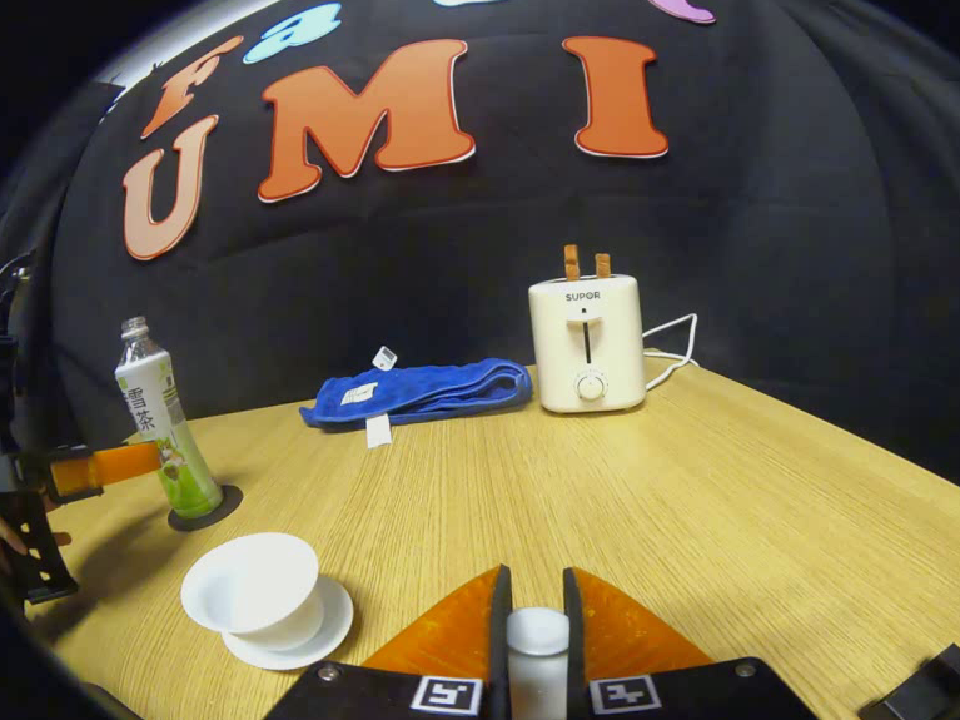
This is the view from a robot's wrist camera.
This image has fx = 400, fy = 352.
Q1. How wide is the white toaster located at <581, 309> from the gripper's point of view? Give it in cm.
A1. 12.2 centimeters.

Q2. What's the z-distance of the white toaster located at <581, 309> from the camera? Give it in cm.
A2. 42.4 centimeters.

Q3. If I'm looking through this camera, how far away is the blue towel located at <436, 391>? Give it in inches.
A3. 20.6 inches.

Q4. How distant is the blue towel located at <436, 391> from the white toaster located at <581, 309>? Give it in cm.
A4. 22.6 centimeters.

